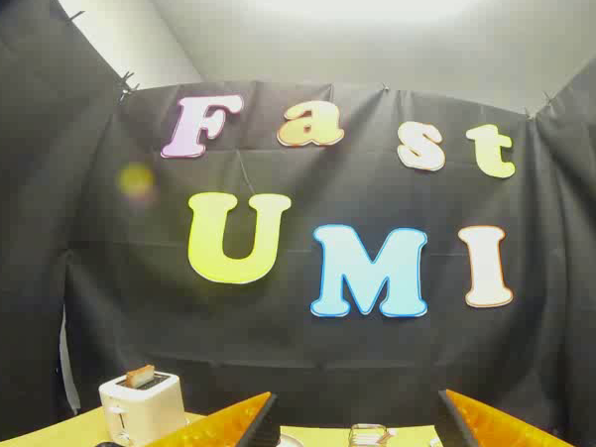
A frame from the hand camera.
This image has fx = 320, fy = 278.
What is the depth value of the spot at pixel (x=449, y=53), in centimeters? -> 198.5 cm.
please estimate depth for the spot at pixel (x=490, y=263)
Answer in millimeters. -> 827 mm.
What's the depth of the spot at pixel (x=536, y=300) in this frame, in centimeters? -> 75.0 cm.
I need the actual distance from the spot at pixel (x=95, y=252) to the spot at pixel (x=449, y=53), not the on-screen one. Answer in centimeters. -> 263.1 cm.
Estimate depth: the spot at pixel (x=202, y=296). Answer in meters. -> 0.922 m.
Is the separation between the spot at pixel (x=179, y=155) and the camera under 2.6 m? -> Yes.
